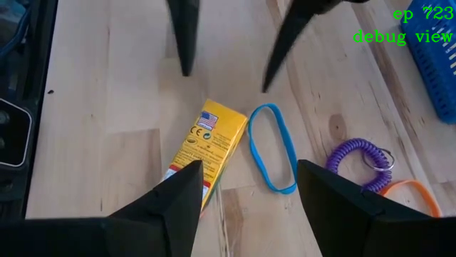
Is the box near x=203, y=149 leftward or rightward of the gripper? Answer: Left
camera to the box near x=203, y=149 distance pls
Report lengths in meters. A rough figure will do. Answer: ~0.17 meters
